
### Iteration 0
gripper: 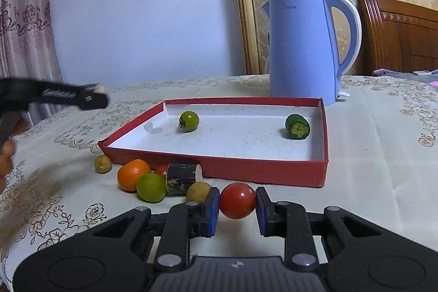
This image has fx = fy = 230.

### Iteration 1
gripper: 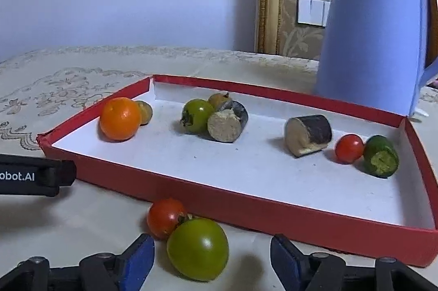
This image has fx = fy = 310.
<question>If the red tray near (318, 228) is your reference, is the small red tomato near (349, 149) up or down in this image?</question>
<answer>up</answer>
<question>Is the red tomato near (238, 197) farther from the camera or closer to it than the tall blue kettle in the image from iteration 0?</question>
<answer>closer</answer>
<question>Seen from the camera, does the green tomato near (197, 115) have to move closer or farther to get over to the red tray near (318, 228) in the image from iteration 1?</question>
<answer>closer</answer>
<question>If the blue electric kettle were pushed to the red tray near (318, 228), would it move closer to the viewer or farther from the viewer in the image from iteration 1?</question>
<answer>closer</answer>
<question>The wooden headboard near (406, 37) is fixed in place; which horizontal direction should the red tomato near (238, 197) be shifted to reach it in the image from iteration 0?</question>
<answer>right</answer>
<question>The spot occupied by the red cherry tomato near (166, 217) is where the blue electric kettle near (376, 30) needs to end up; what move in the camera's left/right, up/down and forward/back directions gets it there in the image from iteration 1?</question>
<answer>22.6 cm left, 19.8 cm down and 12.6 cm back</answer>
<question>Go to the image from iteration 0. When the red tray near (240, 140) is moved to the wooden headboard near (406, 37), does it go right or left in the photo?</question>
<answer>right</answer>
